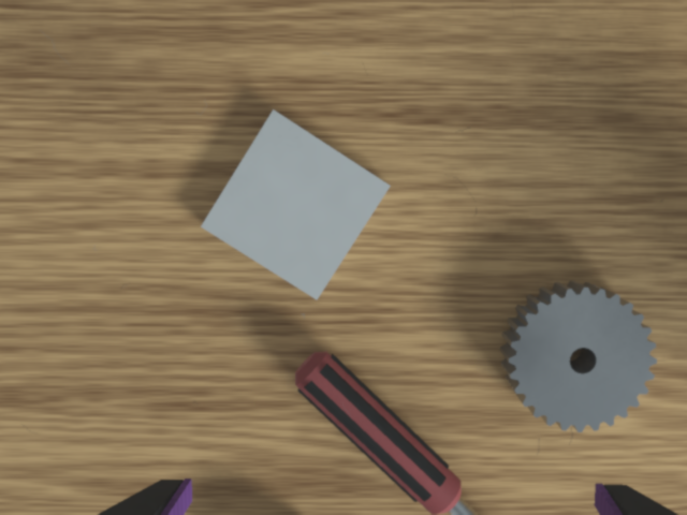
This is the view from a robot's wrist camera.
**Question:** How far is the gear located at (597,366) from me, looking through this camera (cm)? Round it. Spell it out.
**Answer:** twenty-two centimetres

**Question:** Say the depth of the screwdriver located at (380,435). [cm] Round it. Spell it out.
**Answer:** twenty-three centimetres

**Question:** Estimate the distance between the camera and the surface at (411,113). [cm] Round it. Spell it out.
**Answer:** twenty-three centimetres

